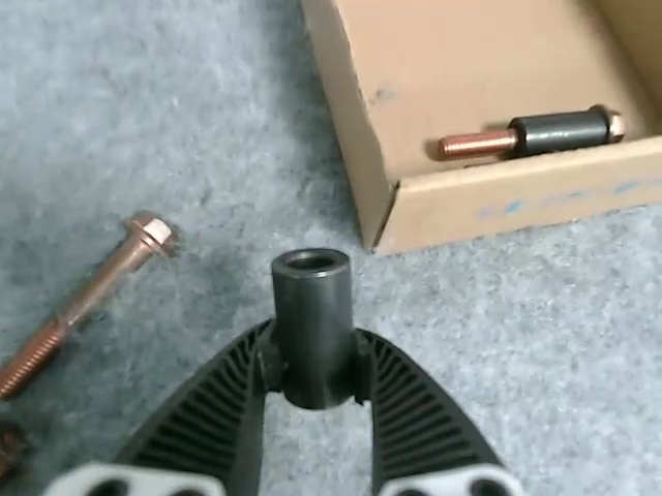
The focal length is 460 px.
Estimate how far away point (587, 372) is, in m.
0.163
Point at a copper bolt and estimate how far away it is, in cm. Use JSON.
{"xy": [150, 237], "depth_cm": 16.0}
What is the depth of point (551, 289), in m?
0.174
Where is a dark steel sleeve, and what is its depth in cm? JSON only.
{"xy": [313, 331], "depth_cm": 10.6}
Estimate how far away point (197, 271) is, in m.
0.162
